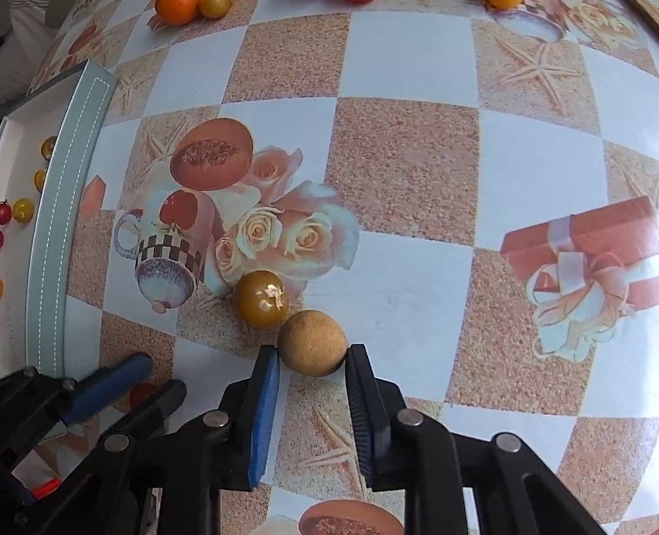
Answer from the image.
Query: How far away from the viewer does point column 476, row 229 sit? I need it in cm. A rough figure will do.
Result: Roughly 12 centimeters from the viewpoint.
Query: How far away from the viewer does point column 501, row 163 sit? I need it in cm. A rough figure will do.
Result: Roughly 12 centimeters from the viewpoint.
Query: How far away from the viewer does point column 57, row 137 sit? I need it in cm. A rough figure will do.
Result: Roughly 15 centimeters from the viewpoint.
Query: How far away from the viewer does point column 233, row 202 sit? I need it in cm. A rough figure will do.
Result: Roughly 15 centimeters from the viewpoint.
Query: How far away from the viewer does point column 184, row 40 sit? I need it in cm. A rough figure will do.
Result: Roughly 18 centimeters from the viewpoint.
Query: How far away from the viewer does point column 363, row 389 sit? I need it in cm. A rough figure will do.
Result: Roughly 9 centimeters from the viewpoint.
